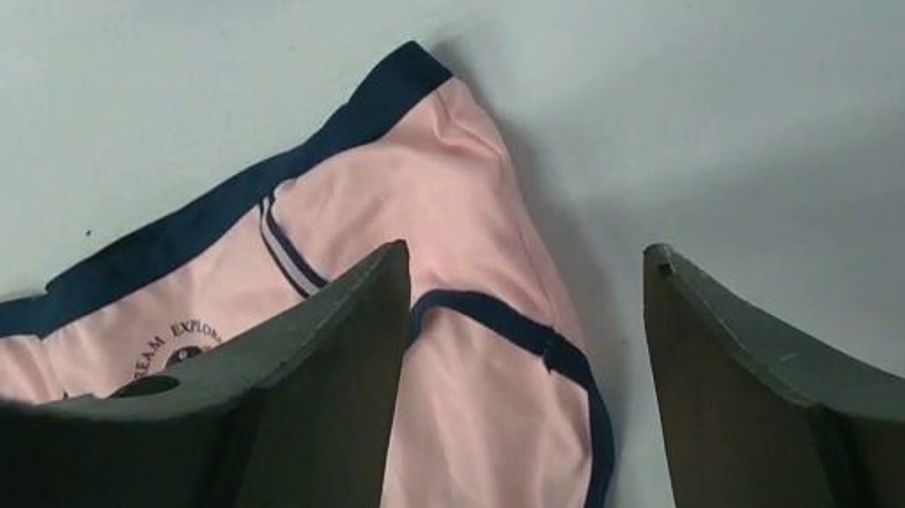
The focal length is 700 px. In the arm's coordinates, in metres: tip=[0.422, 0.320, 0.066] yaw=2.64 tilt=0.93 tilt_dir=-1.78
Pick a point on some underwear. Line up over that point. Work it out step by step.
Underwear: at (500, 448)
Where the gripper would land: (587, 237)
Offset right in the image: about -0.029 m
Offset up in the image: about -0.064 m
Image right, in the arm's axes = (cos(yaw), sin(yaw)) = (cos(2.64), sin(2.64)) = (-0.877, 0.481)
Image up, in the arm's axes = (-sin(yaw), cos(yaw)) = (-0.481, -0.877)
Move = offset right * image right + offset up * image up = -0.029 * (-0.877, 0.481) + (-0.064) * (-0.481, -0.877) = (0.056, 0.042) m
New position = tip + move = (0.422, 0.320) + (0.056, 0.042) = (0.478, 0.362) m
Distance to move = sqrt(0.056^2 + 0.042^2) = 0.070 m
Lined up before moving (within 0.02 m)? 0.070 >= 0.02, so no
